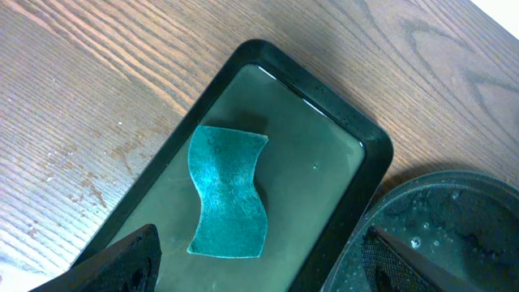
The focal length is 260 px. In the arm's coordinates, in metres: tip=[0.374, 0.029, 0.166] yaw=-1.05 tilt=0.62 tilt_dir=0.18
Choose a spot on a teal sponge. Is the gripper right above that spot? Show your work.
Teal sponge: at (229, 193)
Going straight down, the gripper lands at: (223, 203)
Gap right in the image ≈ 0.005 m
Gap up in the image ≈ 0.009 m
Image right, in the arm's axes = (cos(yaw), sin(yaw)) = (cos(-1.05), sin(-1.05)) = (0.498, -0.867)
Image up, in the arm's axes = (-sin(yaw), cos(yaw)) = (0.867, 0.498)
Move = gap right × image right + gap up × image up = 0.005 × (0.498, -0.867) + 0.009 × (0.867, 0.498) = (0.010, 0.000) m
Target = tip + move = (0.374, 0.029) + (0.010, 0.000) = (0.384, 0.029) m
Distance to move = √(0.010² + 0.000²) = 0.010 m
Lined up (within 0.02 m)? 0.010 < 0.02, so yes
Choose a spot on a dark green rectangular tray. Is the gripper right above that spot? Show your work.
Dark green rectangular tray: at (325, 154)
Going straight down, the gripper lands at: (223, 203)
Gap right in the image ≈ 0.113 m
Gap up in the image ≈ 0.050 m
Image right, in the arm's axes = (cos(yaw), sin(yaw)) = (cos(-1.05), sin(-1.05)) = (0.498, -0.867)
Image up, in the arm's axes = (-sin(yaw), cos(yaw)) = (0.867, 0.498)
Move = gap right × image right + gap up × image up = 0.113 × (0.498, -0.867) + 0.050 × (0.867, 0.498) = (0.100, -0.073) m
Target = tip + move = (0.374, 0.029) + (0.100, -0.073) = (0.474, -0.044) m
Distance to move = √(0.100² + (-0.073)²) = 0.124 m
Lined up (within 0.02 m)? 0.124 ≥ 0.02, so no
